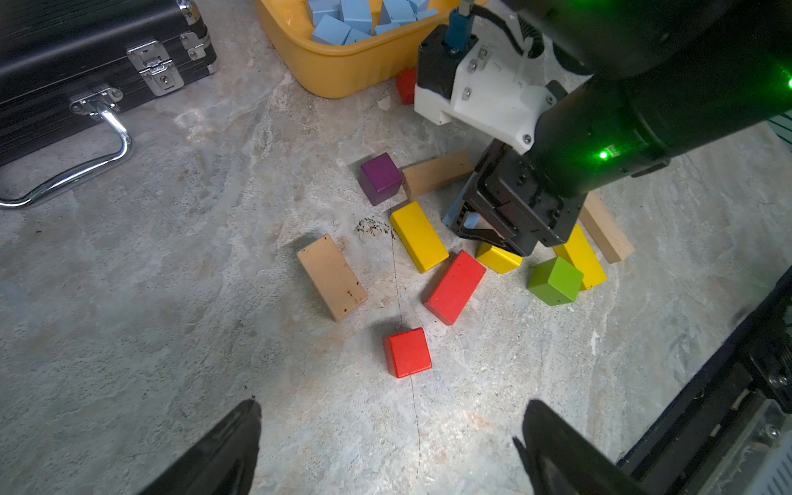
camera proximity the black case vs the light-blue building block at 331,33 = black case
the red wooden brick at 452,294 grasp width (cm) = 2.9
